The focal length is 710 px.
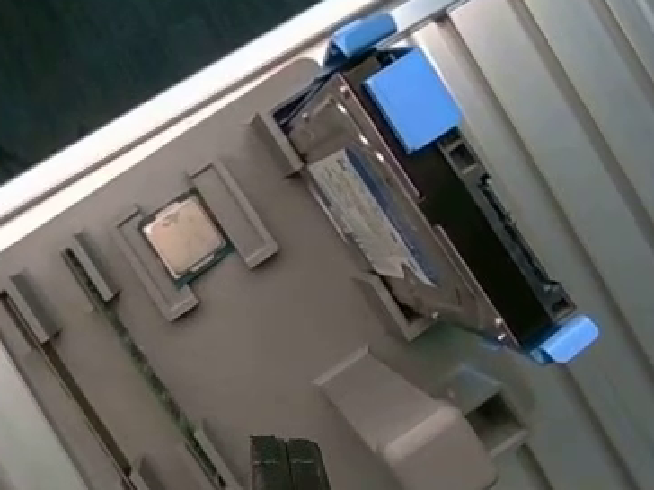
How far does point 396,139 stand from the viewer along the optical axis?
0.716ft

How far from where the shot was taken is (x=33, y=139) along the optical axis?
1.14 m

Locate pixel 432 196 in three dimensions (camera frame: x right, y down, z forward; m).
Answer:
(0.031, -0.015, 0.222)

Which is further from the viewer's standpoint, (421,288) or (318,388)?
(318,388)

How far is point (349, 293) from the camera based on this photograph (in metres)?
0.37

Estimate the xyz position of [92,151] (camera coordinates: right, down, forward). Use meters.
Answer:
(-0.121, -0.048, 0.352)

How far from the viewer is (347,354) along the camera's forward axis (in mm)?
371

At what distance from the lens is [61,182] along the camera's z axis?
35.1 centimetres

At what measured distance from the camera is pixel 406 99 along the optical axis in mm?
215

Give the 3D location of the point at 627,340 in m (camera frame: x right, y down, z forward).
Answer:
(0.159, 0.050, 0.405)

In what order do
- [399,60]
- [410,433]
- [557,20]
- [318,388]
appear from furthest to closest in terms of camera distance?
[557,20] > [318,388] > [410,433] > [399,60]

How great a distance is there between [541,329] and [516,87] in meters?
0.20

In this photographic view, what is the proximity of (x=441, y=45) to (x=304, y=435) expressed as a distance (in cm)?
21.6

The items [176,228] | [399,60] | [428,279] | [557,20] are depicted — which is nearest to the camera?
[399,60]

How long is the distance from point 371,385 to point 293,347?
0.210 feet

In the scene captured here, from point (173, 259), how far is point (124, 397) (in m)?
0.07

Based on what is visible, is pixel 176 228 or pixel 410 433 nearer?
pixel 410 433

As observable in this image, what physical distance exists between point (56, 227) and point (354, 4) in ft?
0.64

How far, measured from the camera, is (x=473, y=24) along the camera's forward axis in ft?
1.27

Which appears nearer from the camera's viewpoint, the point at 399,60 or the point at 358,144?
the point at 399,60

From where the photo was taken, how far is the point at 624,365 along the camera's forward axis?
0.41m

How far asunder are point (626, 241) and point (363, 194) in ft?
0.65

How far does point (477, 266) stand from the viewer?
0.23 m
